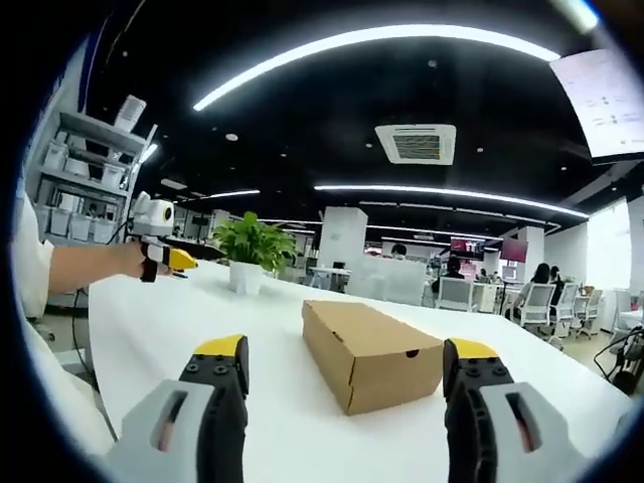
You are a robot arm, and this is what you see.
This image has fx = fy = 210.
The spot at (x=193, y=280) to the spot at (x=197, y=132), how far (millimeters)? 3270
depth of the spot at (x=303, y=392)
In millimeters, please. 246
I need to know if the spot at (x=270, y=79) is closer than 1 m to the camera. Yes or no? No
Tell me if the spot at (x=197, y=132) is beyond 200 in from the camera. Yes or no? No
